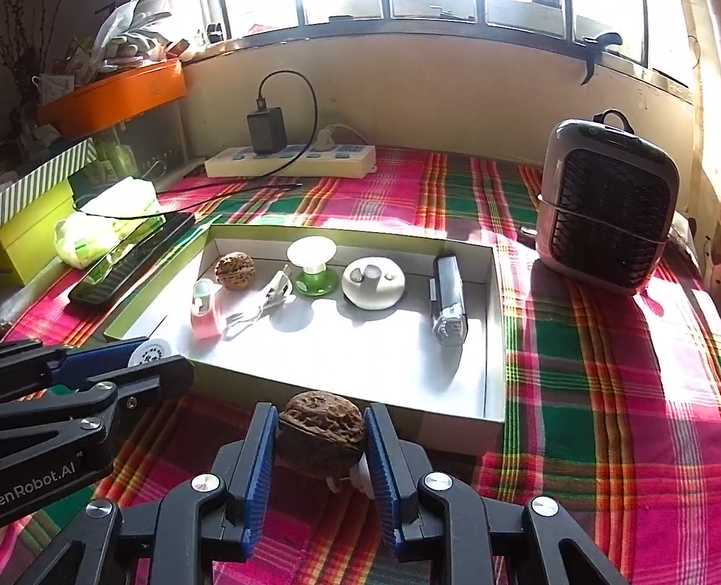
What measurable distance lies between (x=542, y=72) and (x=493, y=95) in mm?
91

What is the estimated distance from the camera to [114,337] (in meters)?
0.193

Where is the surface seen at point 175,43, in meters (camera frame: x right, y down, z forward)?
(-0.290, -0.433, 0.438)

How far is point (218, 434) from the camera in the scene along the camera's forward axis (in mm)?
179

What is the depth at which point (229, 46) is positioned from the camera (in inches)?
19.55

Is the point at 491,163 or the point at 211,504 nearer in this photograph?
the point at 211,504

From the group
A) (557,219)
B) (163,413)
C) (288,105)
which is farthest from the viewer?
(288,105)

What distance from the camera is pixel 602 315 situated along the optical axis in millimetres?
243

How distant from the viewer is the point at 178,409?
191 millimetres

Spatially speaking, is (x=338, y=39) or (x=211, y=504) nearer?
(x=211, y=504)

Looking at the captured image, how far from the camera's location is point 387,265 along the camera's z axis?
0.834 ft

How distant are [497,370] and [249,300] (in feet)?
0.603

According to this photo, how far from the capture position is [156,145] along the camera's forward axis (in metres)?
0.521

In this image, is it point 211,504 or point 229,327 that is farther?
point 229,327

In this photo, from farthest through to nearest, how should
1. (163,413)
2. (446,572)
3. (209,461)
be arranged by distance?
1. (163,413)
2. (209,461)
3. (446,572)

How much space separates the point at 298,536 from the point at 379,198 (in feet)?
1.144

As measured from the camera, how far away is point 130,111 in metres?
0.413

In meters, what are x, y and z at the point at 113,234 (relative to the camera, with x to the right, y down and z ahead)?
(-0.286, -0.076, 0.346)

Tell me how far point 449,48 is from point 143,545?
592 mm

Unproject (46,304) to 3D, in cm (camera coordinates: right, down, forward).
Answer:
(-34.4, 0.4, 28.5)

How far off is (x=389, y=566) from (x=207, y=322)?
184 millimetres

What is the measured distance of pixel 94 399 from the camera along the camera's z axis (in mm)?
93

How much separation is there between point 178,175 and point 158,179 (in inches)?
1.49
